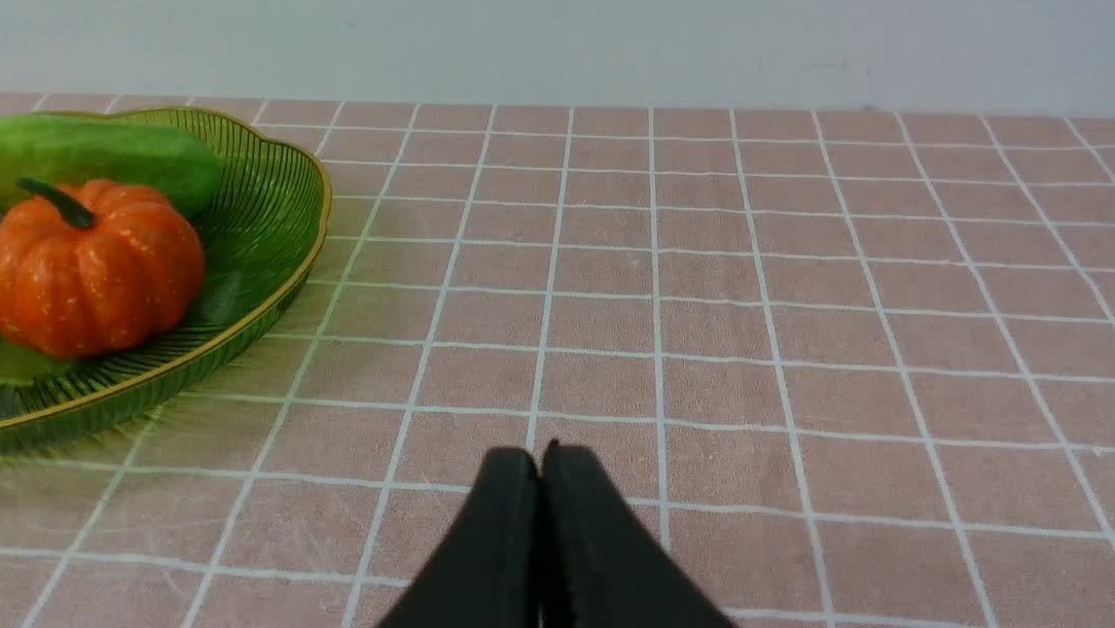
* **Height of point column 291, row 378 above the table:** 0.0 centimeters
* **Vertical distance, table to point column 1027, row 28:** 5.0 centimeters
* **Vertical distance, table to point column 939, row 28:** 5.0 centimeters
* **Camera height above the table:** 24.9 centimeters
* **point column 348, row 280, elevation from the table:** 0.0 centimeters
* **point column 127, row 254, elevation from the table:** 5.5 centimeters
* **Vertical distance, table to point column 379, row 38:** 4.4 centimeters
